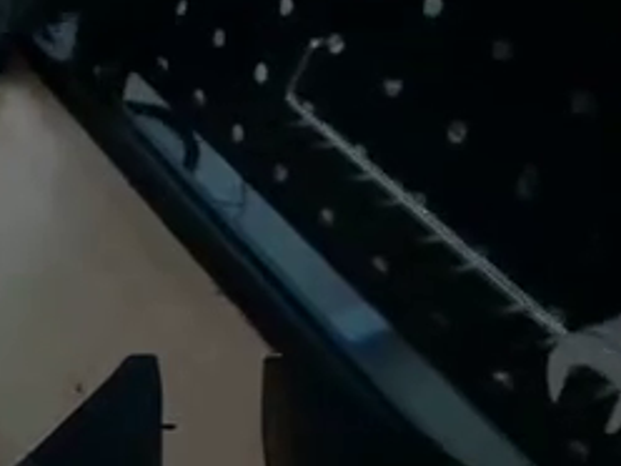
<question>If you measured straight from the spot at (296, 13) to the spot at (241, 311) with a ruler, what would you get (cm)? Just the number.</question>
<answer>13.4</answer>
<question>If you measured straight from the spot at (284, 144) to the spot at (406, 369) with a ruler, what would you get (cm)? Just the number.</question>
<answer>10.9</answer>
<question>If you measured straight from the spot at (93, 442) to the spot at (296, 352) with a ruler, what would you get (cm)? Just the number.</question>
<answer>28.6</answer>
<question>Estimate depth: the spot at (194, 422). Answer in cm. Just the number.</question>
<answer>31.9</answer>
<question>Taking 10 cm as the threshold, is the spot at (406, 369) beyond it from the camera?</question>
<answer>yep</answer>
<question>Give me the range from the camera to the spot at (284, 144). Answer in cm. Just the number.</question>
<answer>36.7</answer>
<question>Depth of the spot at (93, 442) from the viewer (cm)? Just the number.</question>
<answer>7.5</answer>
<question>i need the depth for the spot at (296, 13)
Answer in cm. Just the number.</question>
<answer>34.8</answer>
